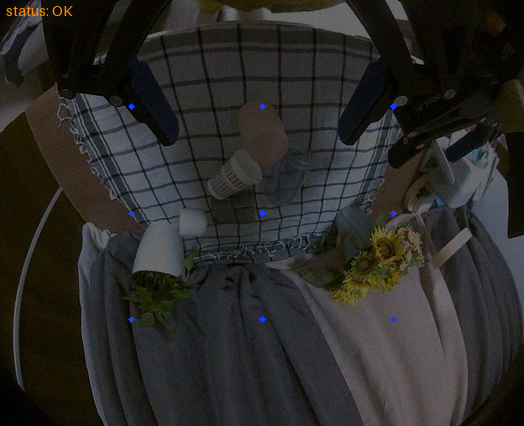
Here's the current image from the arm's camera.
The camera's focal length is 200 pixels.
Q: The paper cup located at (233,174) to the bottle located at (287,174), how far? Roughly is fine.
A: 11 cm.
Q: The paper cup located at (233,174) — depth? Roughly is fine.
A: 36 cm.
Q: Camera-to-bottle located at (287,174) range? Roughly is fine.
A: 40 cm.
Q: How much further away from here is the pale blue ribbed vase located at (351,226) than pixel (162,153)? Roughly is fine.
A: 17 cm.
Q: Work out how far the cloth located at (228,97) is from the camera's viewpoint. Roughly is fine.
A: 31 cm.
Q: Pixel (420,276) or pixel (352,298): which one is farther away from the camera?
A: Pixel (420,276).
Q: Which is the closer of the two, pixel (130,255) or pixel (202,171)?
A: Pixel (202,171).
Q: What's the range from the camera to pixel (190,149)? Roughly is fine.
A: 37 cm.
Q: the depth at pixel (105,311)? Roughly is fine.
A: 36 cm.
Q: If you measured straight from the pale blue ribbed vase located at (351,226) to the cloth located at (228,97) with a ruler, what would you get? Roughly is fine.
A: 46 cm.
